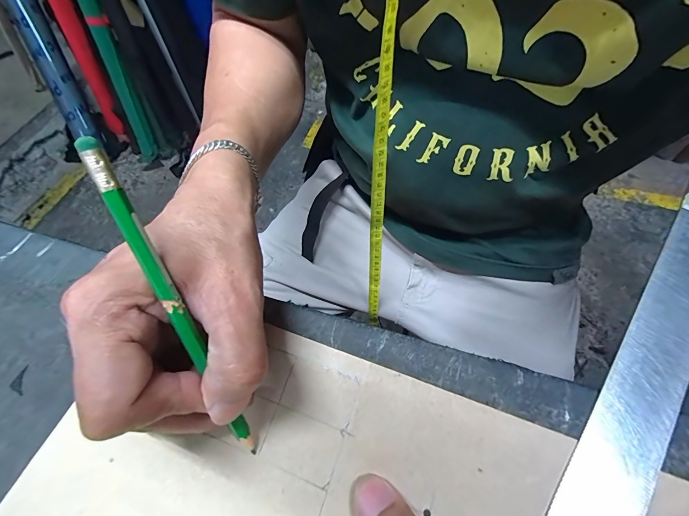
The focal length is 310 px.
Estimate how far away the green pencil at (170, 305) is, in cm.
13.2
